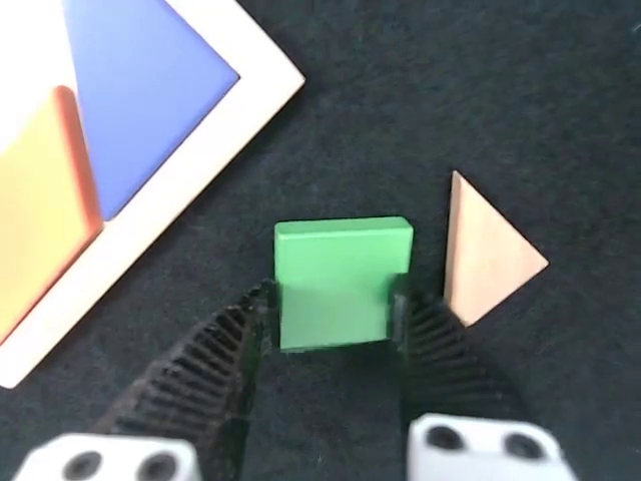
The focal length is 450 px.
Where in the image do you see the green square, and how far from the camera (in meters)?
(341,281), 0.129 meters

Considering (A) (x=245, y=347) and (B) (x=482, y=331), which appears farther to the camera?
(B) (x=482, y=331)

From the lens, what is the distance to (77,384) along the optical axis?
0.14 m

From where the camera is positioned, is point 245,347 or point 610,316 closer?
point 245,347

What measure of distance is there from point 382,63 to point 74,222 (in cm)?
9.0

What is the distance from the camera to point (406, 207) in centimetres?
12.8

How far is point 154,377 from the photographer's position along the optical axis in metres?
0.09

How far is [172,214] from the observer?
4.81 inches

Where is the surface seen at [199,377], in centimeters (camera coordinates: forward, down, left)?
(9.4, 3.0, 2.4)

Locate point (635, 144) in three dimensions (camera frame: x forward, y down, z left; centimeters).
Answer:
(12.2, -2.4, -8.6)

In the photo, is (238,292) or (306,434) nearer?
(238,292)

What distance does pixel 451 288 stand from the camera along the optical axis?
0.14 meters

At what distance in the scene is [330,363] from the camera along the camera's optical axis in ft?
0.48

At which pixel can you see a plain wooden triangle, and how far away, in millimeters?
[490, 251], 132 millimeters

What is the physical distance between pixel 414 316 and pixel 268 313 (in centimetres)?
3.8

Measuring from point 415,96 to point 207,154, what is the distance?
0.178 feet

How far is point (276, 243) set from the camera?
0.13 m

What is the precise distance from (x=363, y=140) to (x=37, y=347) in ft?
0.37

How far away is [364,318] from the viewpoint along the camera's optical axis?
0.13 m
